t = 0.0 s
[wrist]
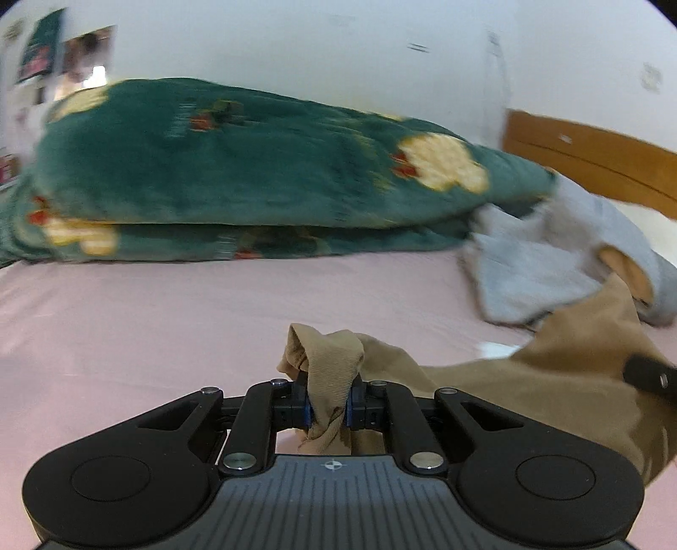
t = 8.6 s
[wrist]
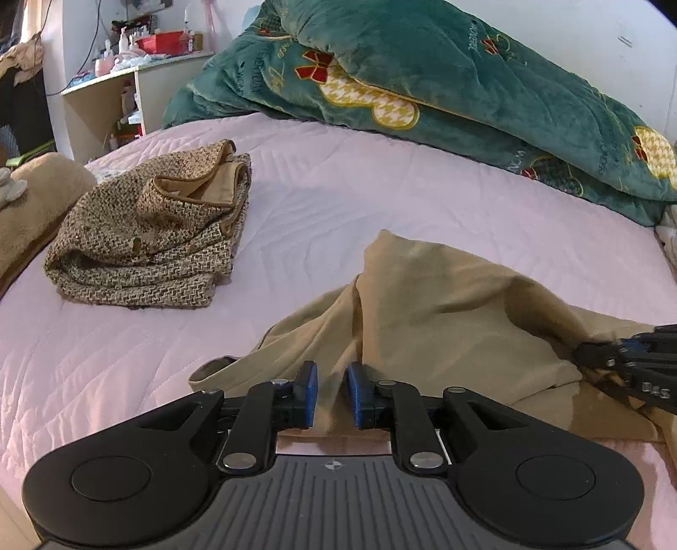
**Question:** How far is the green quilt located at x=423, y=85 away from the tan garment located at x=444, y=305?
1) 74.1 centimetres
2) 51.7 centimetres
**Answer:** 2

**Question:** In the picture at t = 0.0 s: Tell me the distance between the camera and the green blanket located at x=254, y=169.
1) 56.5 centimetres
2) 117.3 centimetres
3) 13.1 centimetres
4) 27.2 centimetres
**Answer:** 1

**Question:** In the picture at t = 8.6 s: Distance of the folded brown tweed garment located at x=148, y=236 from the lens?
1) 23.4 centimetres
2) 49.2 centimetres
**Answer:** 1

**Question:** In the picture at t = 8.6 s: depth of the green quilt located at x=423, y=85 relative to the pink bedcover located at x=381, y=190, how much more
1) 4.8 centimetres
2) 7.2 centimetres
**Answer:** 2

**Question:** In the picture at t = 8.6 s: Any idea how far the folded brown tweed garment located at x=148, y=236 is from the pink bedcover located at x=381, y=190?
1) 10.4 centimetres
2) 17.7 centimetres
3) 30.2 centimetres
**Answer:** 3

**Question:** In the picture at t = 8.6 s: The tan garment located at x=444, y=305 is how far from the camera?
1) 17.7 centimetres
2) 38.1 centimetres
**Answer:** 1

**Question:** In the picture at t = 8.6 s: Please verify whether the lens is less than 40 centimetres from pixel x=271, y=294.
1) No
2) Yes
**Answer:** 2

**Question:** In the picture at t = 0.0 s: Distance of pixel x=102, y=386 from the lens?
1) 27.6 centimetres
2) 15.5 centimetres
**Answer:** 1

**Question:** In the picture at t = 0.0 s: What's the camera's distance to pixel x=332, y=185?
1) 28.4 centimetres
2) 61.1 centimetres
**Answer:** 2

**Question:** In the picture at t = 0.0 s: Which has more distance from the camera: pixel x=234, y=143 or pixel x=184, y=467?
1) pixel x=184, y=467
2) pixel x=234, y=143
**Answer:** 2

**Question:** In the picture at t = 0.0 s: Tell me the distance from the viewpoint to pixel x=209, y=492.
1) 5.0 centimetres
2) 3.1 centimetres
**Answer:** 1

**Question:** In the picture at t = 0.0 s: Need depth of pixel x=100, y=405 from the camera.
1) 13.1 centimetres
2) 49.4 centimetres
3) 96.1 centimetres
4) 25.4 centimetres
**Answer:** 4

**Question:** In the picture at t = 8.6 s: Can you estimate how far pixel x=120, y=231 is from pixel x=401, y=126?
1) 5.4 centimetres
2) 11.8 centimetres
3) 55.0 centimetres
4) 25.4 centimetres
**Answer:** 3

